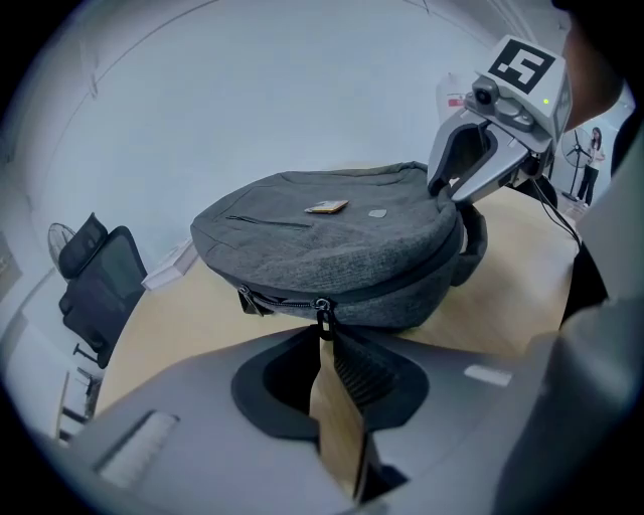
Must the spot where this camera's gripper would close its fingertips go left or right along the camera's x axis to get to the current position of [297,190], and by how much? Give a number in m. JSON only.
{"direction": "left", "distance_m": 0.063}

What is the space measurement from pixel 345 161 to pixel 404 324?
0.974 meters

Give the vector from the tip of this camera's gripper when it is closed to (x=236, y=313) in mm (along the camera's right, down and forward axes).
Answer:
(-108, 16, 47)

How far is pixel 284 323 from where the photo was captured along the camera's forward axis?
0.133m

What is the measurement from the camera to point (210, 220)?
233 millimetres

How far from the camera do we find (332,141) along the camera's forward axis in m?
0.760

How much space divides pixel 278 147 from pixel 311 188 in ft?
2.041

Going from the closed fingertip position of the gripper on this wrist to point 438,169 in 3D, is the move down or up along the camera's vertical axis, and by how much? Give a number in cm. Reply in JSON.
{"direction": "up", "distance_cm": 14.3}

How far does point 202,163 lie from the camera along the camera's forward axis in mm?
621

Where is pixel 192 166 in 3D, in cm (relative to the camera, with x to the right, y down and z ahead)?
(-71.1, -47.8, 60.8)

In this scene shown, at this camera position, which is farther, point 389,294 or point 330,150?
point 330,150

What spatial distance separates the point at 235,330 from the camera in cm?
13.9

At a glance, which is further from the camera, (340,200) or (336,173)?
(336,173)

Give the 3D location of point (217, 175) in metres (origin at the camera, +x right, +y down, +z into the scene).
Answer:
(-0.579, -0.433, 0.685)

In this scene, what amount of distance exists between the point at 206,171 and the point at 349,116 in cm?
86.4

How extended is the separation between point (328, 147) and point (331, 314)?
942 mm

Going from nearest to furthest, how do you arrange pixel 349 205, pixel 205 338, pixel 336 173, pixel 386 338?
1. pixel 386 338
2. pixel 205 338
3. pixel 349 205
4. pixel 336 173

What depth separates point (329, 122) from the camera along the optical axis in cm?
69.2

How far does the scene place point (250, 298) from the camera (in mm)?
125

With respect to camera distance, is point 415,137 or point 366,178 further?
point 415,137

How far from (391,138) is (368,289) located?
1.159 m

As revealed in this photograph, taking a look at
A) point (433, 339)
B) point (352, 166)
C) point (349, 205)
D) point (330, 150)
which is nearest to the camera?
point (433, 339)

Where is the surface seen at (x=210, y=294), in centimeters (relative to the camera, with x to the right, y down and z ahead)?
(-17.2, 6.2, 19.9)

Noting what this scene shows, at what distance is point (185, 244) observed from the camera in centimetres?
34.7

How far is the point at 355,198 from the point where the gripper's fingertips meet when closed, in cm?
19.9

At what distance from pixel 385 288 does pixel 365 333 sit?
0.109 feet

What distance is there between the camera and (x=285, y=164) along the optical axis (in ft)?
2.519
